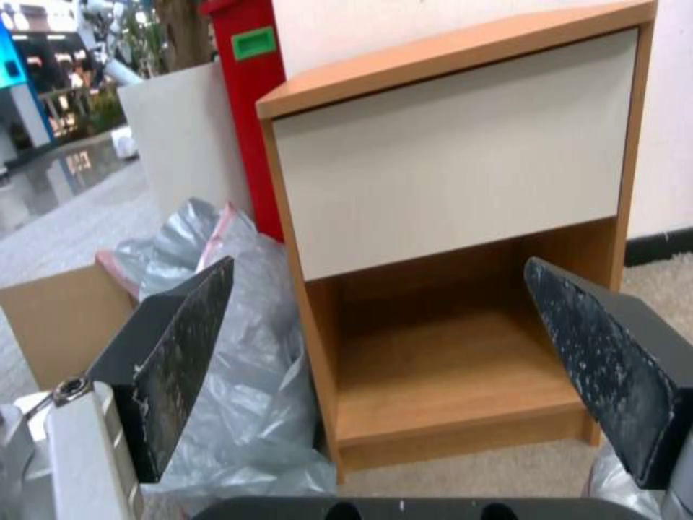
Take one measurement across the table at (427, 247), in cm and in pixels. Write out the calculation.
Real size ≈ 38.5 cm
Endpoints: (292, 267), (627, 219)
Apparent size = √((627 - 292)² + (267 - 219)²) = 338 px
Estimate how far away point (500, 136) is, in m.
0.363
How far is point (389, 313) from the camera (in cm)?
72.8
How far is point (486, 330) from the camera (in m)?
0.634
